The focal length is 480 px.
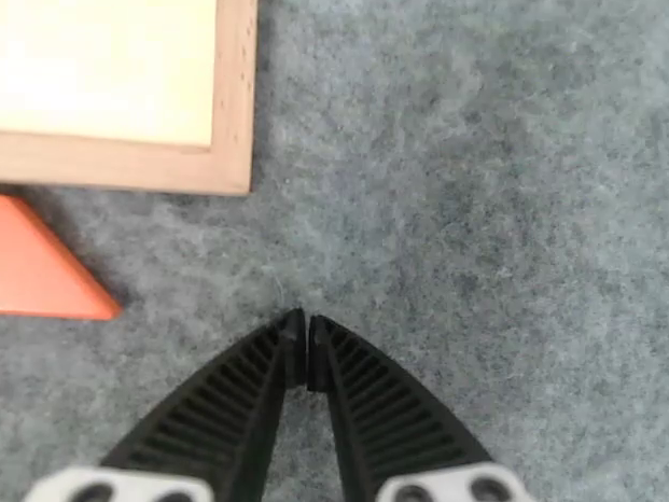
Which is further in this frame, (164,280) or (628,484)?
(628,484)

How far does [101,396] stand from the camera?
118 millimetres

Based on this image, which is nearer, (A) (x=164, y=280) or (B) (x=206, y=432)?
(B) (x=206, y=432)

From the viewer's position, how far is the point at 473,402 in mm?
139

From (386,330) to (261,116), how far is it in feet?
0.21

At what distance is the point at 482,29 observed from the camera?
0.14 m

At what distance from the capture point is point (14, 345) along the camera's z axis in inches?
4.51

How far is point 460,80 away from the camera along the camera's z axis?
0.14 meters

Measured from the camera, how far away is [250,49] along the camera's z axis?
120 mm

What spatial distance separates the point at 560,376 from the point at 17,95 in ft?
0.53

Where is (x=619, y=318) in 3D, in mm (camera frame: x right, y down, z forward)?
(88, 21, 149)

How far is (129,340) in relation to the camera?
119 mm

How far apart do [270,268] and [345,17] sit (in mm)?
69

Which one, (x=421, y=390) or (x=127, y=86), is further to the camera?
(x=127, y=86)

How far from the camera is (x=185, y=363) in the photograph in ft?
0.40

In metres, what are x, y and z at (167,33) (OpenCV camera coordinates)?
(-0.040, -0.053, 0.119)

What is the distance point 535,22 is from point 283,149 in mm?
83

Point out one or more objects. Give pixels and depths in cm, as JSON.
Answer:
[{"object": "counter", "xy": [475, 151], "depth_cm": 13.7}]
